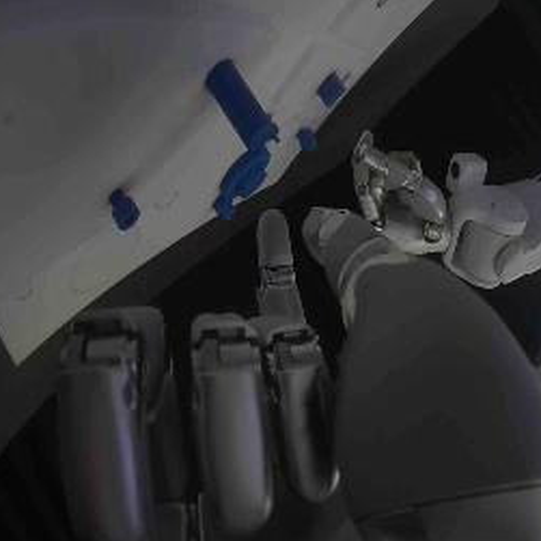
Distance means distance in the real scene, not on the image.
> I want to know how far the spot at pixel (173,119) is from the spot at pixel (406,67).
About 48.2 cm apart.
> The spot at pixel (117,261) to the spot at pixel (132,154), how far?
12.2 cm
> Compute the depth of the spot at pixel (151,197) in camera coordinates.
About 19.6 cm from the camera.
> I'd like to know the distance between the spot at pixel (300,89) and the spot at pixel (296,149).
Approximately 14.8 cm.
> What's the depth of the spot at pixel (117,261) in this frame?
The depth is 23.5 cm.
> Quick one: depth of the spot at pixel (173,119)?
Estimated at 14.1 cm.
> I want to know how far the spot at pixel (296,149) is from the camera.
The camera is 39.2 cm from the spot at pixel (296,149).
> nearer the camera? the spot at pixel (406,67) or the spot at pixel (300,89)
Closer: the spot at pixel (300,89)
